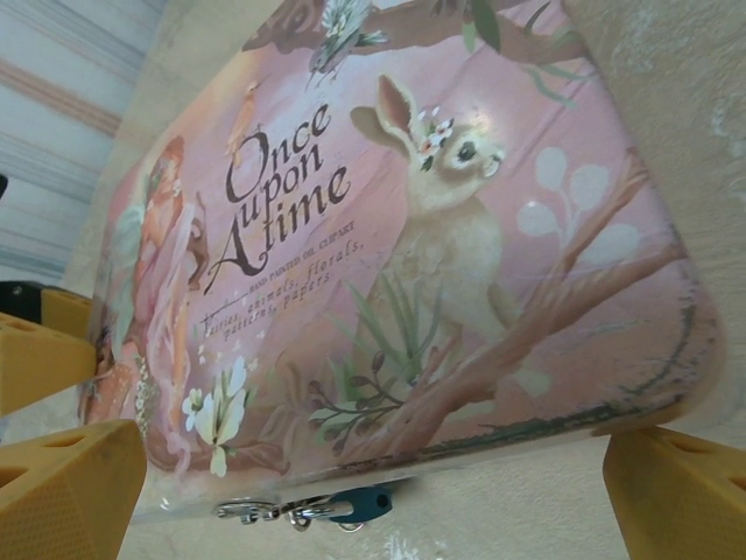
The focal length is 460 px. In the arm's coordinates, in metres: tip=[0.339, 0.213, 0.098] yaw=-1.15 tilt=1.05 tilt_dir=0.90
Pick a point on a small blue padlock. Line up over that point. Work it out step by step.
Small blue padlock: at (371, 504)
Spot straight below the gripper: (373, 442)
Offset right in the picture ≈ -0.057 m
Offset up in the picture ≈ -0.016 m
Picture right, in the arm's axes = (cos(yaw), sin(yaw)) = (cos(-1.15), sin(-1.15)) = (0.408, -0.913)
Picture up, in the arm's axes = (-sin(yaw), cos(yaw)) = (0.913, 0.408)
Move = offset right * picture right + offset up * picture up = -0.057 * (0.408, -0.913) + (-0.016) * (0.913, 0.408) = (-0.038, 0.046) m
Target = tip + move = (0.339, 0.213) + (-0.038, 0.046) = (0.301, 0.259) m
Length of the move = sqrt((-0.038)^2 + 0.046^2) = 0.060 m
Lined up before the move (within 0.02 m)? 0.060 >= 0.02, so no
